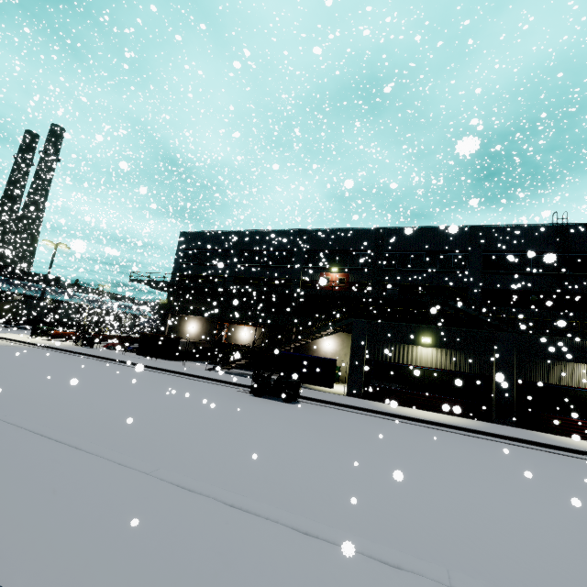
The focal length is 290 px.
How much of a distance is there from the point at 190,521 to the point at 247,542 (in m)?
0.92

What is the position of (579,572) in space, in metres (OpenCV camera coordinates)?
(4.57, 4.46, 4.69)

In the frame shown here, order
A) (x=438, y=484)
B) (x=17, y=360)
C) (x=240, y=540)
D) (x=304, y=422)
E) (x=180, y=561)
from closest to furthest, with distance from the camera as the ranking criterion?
1. (x=180, y=561)
2. (x=240, y=540)
3. (x=438, y=484)
4. (x=304, y=422)
5. (x=17, y=360)

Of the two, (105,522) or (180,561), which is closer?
(180,561)

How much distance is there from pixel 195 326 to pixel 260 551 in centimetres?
3170

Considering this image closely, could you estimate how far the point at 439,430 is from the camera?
13477 mm

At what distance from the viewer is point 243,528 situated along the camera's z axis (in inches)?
168

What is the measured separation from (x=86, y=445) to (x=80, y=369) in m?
13.6

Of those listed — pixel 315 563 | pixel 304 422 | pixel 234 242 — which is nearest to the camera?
pixel 315 563

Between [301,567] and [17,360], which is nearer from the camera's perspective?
[301,567]

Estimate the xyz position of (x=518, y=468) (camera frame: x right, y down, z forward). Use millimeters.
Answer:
(7330, 5688, 9555)

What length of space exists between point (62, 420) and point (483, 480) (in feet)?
39.4

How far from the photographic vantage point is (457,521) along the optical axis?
5770 mm

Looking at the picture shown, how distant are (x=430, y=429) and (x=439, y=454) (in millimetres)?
3843

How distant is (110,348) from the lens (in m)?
29.8

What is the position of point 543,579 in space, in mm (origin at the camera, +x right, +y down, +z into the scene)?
(3779, 4320, 4438)

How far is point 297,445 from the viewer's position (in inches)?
353

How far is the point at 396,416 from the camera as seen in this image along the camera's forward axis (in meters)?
14.6

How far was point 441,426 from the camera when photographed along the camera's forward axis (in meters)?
13.9

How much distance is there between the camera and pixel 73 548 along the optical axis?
11.5ft

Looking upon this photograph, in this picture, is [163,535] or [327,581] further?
[163,535]

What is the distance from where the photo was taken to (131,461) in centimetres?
582

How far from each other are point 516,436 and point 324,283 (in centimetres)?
1421
